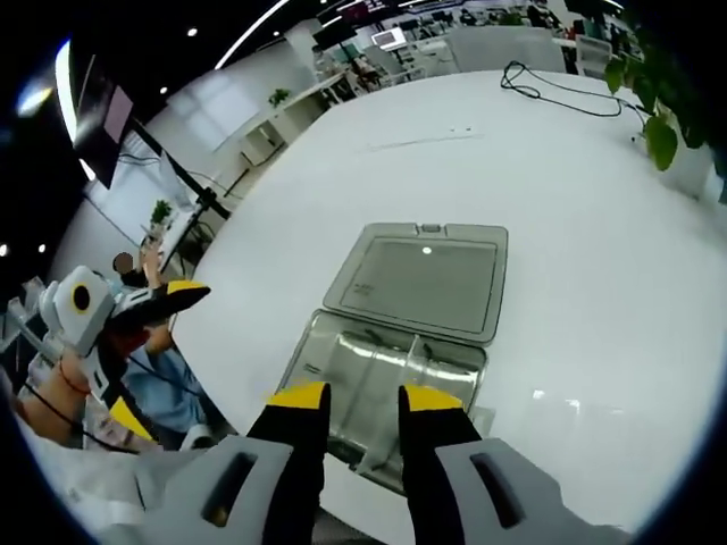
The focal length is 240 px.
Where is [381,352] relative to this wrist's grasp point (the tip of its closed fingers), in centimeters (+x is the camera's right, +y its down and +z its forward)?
(1.2, 0.9, 9.6)

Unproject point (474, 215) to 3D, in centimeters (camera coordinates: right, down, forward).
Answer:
(13.0, -7.5, 25.7)

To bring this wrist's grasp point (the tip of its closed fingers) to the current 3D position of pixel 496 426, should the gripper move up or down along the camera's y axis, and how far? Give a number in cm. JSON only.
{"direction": "down", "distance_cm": 5.3}

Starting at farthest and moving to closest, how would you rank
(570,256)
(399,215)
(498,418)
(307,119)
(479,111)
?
(307,119), (479,111), (399,215), (570,256), (498,418)

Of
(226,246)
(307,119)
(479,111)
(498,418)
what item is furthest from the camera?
(307,119)

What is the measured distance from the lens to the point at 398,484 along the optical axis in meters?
0.119

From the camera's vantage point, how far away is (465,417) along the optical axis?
7.6 cm

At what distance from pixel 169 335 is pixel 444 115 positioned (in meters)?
0.920

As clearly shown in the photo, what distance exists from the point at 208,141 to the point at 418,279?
5.289 m

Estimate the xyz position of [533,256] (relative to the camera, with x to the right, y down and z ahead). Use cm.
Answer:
(16.8, -2.2, 19.6)

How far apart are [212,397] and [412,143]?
57.8 cm

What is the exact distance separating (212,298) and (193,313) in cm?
9.3

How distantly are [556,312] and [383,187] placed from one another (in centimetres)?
30.3

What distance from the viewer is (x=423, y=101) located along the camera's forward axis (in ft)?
1.756

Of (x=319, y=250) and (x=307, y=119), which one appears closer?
(x=319, y=250)

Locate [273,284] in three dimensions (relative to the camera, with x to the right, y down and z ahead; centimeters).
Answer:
(-14.5, 1.0, 36.4)

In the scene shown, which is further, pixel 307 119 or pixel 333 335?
pixel 307 119

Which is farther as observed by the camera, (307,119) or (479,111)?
(307,119)

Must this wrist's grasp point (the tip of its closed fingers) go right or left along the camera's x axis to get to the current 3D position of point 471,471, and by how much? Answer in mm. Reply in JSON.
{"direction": "right", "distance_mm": 26}

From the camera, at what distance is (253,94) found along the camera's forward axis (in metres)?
3.744

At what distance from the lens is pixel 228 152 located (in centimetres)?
385.8

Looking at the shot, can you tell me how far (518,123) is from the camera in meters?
0.312

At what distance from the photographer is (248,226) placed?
22.00 inches

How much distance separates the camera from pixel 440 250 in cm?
22.7

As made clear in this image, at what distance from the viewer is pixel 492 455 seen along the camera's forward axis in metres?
0.050

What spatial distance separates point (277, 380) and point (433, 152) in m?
0.421

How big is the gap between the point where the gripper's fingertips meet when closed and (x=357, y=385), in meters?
0.097
